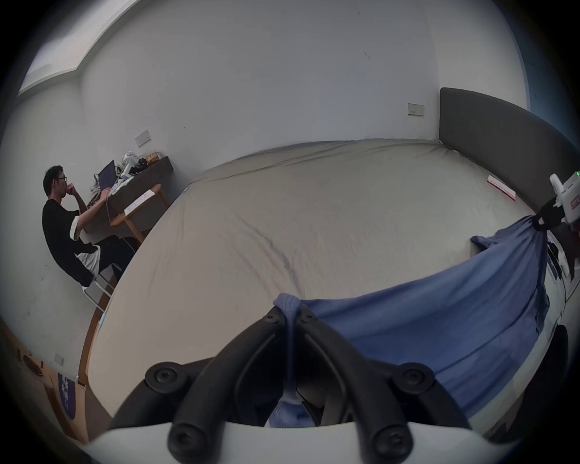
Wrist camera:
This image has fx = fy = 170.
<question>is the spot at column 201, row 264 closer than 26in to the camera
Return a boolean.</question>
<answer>True</answer>
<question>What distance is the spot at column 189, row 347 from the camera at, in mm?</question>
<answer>Around 260mm</answer>
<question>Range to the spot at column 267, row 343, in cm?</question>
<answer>Around 7.0cm</answer>
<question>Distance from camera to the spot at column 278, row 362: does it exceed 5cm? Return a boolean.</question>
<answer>True</answer>
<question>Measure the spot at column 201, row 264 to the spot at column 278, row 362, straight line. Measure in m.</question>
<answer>Around 0.431m</answer>
